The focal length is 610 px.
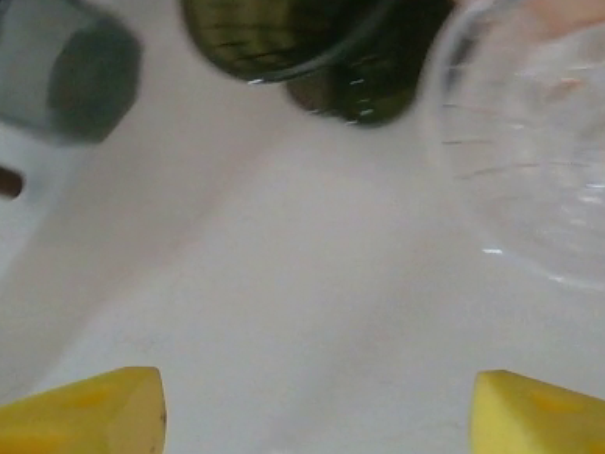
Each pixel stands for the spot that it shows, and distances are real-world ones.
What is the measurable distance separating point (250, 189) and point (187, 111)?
67 millimetres

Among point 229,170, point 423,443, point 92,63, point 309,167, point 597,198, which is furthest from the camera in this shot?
point 92,63

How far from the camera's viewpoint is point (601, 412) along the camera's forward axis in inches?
3.05

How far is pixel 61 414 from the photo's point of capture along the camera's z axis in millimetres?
77

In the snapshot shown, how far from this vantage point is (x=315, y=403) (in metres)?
0.28

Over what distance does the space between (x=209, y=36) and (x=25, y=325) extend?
237 millimetres

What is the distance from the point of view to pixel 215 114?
0.34 meters

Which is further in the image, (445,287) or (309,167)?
(309,167)

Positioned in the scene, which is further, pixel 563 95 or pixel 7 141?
pixel 7 141

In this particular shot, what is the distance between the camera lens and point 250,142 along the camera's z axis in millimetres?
322

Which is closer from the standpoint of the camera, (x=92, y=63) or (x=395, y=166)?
(x=395, y=166)

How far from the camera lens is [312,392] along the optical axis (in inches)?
11.15

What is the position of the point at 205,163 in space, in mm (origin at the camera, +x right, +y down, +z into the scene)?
(-53, -35, 335)

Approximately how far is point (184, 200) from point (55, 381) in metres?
0.14

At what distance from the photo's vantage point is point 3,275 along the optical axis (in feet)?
1.33

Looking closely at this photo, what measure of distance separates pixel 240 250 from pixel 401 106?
0.355 feet

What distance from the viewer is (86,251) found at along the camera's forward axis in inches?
14.55

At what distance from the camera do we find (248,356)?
0.30m

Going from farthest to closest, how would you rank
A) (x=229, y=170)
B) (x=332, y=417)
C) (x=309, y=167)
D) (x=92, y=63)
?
(x=92, y=63)
(x=229, y=170)
(x=309, y=167)
(x=332, y=417)

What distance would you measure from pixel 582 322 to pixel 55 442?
0.21 meters

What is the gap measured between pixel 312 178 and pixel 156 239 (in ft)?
0.33

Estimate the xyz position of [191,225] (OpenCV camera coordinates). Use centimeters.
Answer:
(-6.0, -0.1, 33.3)

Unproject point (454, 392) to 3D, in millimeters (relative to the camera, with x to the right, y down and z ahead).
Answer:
(62, 66, 252)
